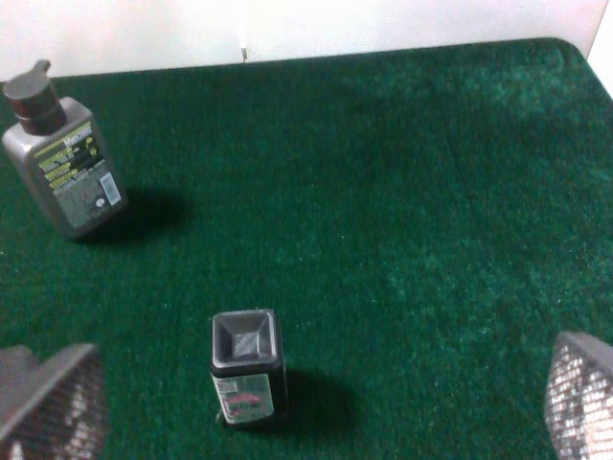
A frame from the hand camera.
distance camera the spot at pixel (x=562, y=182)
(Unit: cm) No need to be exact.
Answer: ~52 cm
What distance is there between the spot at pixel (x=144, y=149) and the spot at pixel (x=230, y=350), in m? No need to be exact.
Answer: ~0.30 m
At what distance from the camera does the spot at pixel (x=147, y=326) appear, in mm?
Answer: ~438 mm
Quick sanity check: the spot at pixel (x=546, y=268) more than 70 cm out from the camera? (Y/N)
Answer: N
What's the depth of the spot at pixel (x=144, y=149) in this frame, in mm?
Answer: ~570 mm
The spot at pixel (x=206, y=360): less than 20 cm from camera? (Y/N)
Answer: N
